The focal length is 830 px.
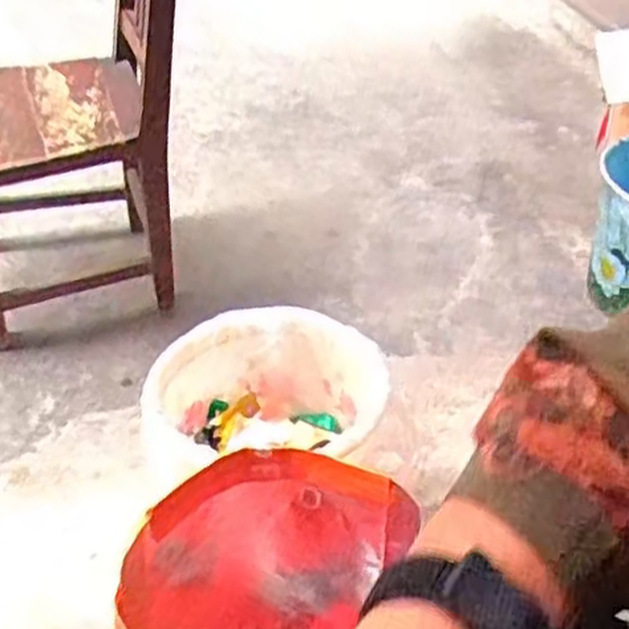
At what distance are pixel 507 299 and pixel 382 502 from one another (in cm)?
63.5

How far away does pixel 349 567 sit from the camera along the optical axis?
760 mm

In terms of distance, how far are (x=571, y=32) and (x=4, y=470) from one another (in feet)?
4.79

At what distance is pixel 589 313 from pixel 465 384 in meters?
0.22

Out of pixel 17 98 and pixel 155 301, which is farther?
pixel 155 301

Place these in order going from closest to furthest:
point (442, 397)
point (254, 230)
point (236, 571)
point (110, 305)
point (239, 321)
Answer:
point (236, 571), point (239, 321), point (442, 397), point (110, 305), point (254, 230)

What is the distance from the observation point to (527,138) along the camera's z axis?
149.5 centimetres

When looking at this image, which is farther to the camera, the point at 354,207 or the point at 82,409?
the point at 354,207

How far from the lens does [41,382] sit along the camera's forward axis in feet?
3.68

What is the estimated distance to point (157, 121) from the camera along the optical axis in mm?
1053

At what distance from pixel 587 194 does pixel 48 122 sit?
85.1 centimetres

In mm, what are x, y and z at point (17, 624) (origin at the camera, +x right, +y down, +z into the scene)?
(-306, 320, 871)

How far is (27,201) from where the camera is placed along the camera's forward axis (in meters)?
1.33

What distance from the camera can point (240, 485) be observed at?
686mm

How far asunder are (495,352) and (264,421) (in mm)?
378

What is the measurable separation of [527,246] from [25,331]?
771 mm

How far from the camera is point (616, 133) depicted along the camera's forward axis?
124.0cm

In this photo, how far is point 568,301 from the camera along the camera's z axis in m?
1.19

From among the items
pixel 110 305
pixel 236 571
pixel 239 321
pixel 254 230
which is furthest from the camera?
pixel 254 230

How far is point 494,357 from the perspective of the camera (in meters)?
1.12

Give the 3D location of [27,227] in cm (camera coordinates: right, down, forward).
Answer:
(-46.9, -14.2, 135.0)

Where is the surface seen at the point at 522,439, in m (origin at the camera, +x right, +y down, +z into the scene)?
(0.076, 0.046, 0.307)
